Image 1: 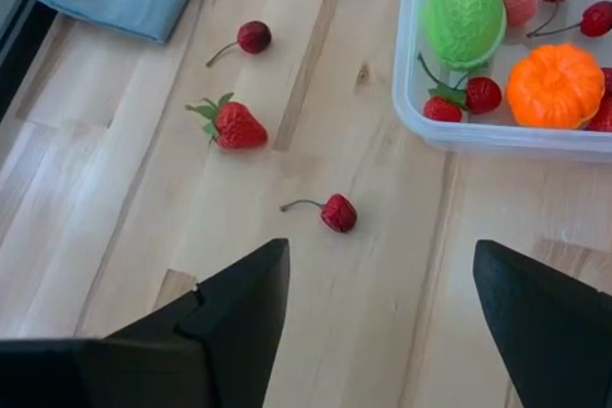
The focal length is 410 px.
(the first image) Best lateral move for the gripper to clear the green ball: left.
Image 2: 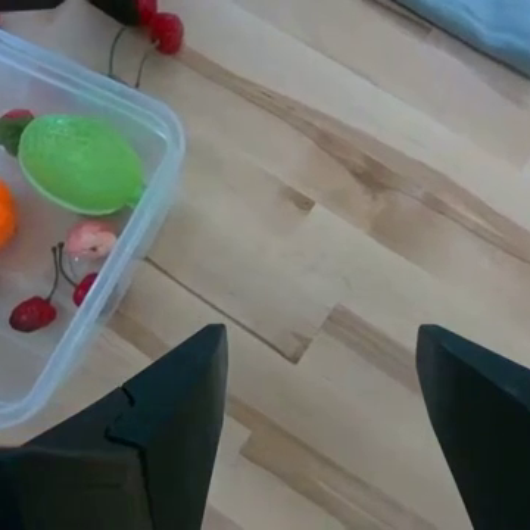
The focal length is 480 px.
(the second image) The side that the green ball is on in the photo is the left.
